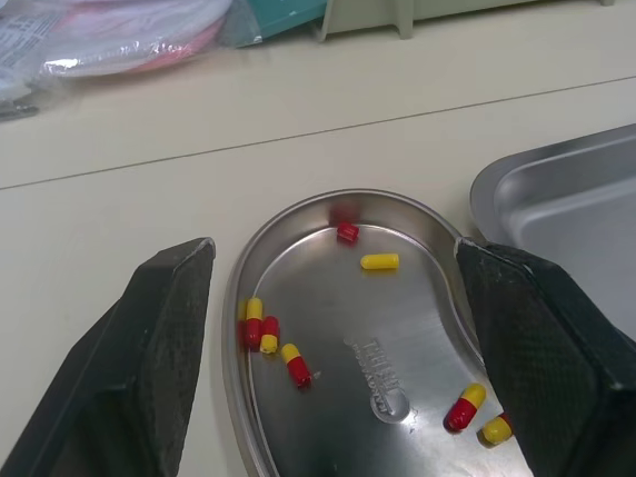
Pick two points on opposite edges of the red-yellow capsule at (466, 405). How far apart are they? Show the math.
Physical size ≈ 2.0 cm
Endpoints: (451, 429), (480, 385)
Size in pixels = √((480 − 451)² + (429 − 385)²) = 53 px
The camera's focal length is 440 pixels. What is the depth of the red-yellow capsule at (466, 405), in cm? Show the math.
Distance = focal length × physical size ÷ size in pixels = 440 × 2.0 ÷ 53 = 16.6 cm
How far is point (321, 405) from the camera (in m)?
0.176
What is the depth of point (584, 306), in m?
0.066
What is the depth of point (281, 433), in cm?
16.8
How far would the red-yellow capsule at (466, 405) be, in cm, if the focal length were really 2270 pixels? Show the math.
Distance = focal length × physical size ÷ size in pixels = 2270 × 2.0 ÷ 53 = 85.7 cm
